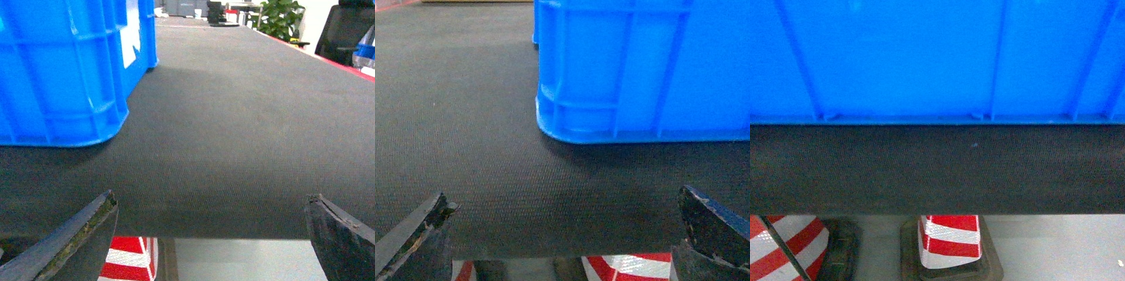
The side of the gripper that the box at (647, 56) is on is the right.
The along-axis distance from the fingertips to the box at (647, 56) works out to four inches.
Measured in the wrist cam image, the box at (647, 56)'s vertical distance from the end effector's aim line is one inch up.
